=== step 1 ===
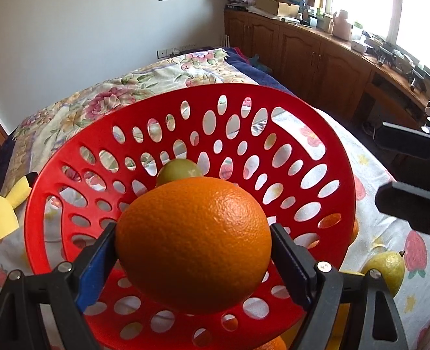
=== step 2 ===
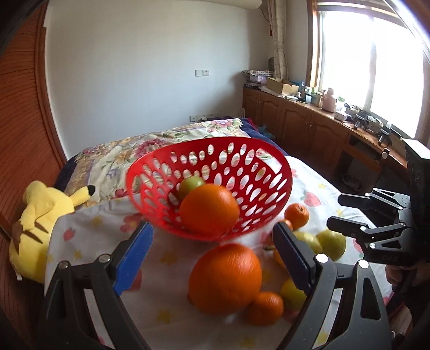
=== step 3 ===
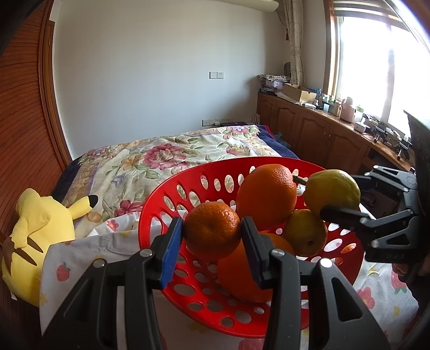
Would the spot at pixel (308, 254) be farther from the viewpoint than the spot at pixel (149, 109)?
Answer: No.
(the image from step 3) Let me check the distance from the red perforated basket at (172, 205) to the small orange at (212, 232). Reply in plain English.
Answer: The small orange at (212, 232) lies at a distance from the red perforated basket at (172, 205) of about 10.1 cm.
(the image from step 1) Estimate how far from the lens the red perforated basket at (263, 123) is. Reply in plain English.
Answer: The z-distance from the camera to the red perforated basket at (263, 123) is 21.3 cm.
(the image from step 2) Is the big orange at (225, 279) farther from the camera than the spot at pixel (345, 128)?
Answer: No.
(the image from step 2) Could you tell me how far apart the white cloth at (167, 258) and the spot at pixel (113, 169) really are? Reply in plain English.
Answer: The estimated distance from the spot at pixel (113, 169) to the white cloth at (167, 258) is 83.9 cm.
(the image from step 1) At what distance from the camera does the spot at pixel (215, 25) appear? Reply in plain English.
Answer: Along the camera's viewing axis, the spot at pixel (215, 25) is 165.3 cm out.
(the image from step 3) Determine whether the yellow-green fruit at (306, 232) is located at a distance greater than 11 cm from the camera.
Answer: Yes.
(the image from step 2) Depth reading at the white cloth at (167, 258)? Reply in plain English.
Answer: The camera depth at the white cloth at (167, 258) is 22.2 cm.
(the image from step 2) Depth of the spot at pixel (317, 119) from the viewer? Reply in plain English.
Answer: The range from the camera to the spot at pixel (317, 119) is 114.5 cm.
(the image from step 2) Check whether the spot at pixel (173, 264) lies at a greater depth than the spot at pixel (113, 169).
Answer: No.
